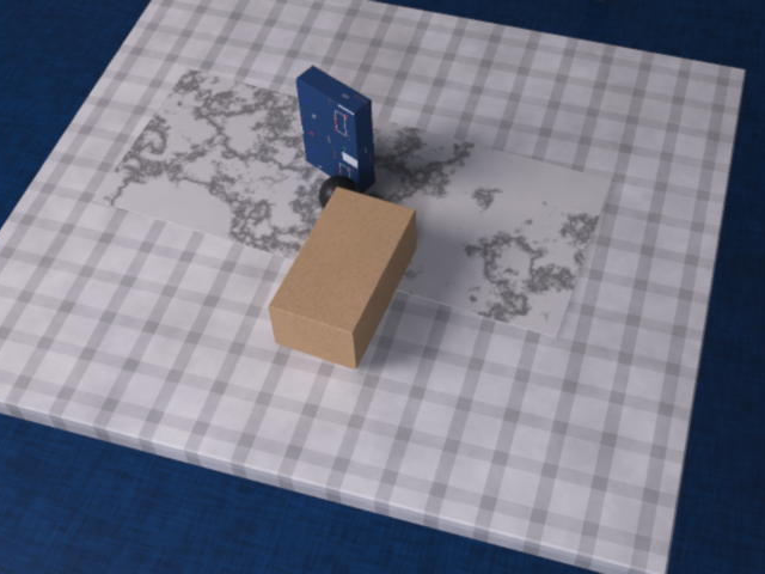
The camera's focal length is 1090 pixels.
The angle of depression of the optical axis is 54°.
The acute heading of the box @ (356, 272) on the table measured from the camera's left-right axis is 68°.
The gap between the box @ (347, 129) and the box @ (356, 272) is 1.8in.
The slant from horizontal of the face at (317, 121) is 90°.
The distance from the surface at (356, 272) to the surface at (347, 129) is 6.2in.
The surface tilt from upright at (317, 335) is 0°.
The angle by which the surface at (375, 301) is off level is 89°.
